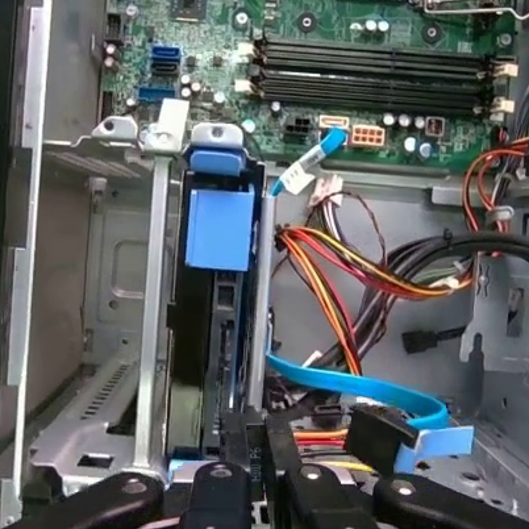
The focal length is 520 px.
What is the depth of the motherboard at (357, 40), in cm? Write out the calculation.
Real size ≈ 24.2 cm
Edges: (105, 37), (513, 43)
Apparent size = √((513 - 105)² + (43 - 37)²) = 408 px
Distance from the camera = focal length × real size / apparent size = 520 × 24.2 / 408 = 30.8 cm
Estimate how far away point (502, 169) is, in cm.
30.2
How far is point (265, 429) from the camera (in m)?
0.14
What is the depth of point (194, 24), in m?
0.31
